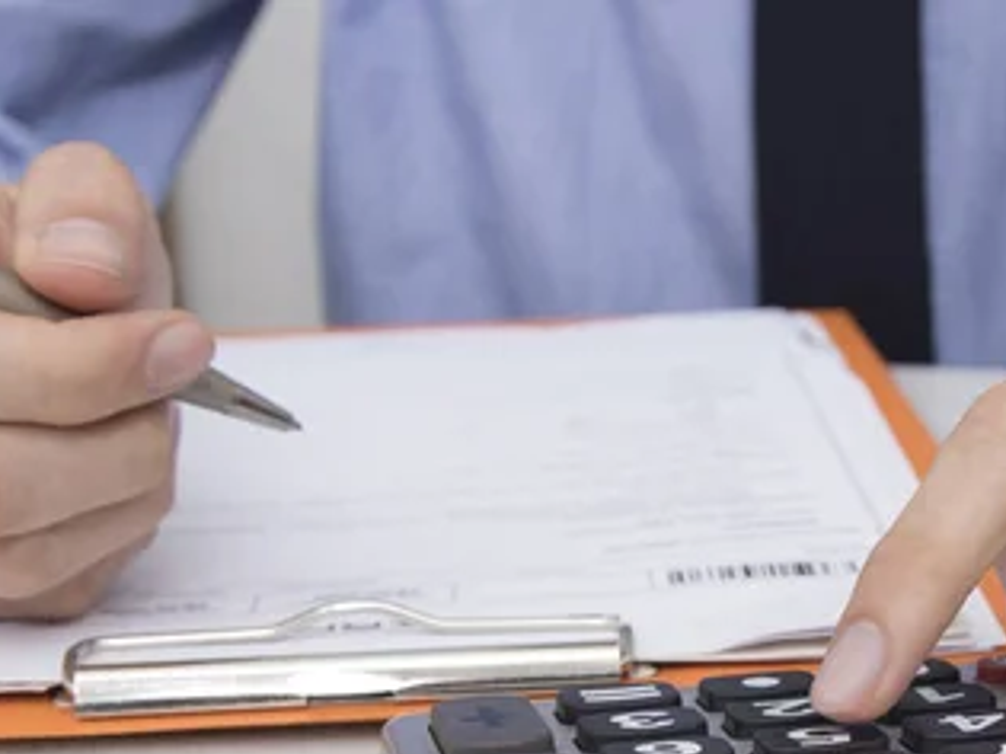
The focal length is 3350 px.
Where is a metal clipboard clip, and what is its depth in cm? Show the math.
Position in the image: (333, 672)
Edge pixels: (65, 678), (627, 646)
Span in the image = √((627 − 65)² + (678 − 646)²) = 563 px
Real span ≈ 10.2 cm
Distance = focal length × real span / span in the image = 3350 × 10.2 / 563 = 60.7 cm
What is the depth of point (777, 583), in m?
0.655
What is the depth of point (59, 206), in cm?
65.0
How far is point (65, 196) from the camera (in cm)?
65.5
